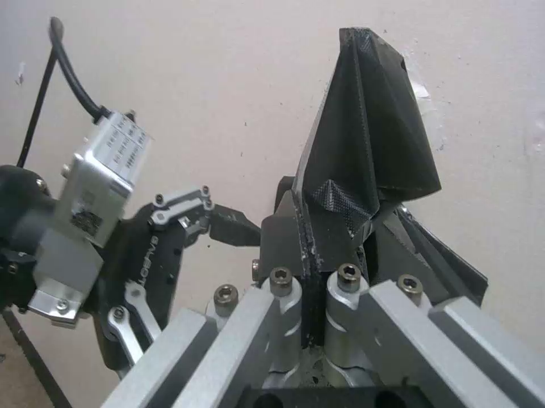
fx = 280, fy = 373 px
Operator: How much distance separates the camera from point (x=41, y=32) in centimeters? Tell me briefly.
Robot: Point (x=41, y=32) lies at roughly 94.1 cm from the camera.
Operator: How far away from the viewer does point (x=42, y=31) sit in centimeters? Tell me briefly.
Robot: Looking through the camera, point (x=42, y=31) is about 93.6 cm away.
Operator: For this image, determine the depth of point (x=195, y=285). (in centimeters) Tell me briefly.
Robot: Point (x=195, y=285) has a depth from the camera of 56.3 cm.
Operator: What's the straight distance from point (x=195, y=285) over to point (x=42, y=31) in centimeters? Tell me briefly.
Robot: The distance from point (x=195, y=285) to point (x=42, y=31) is 93.7 cm.
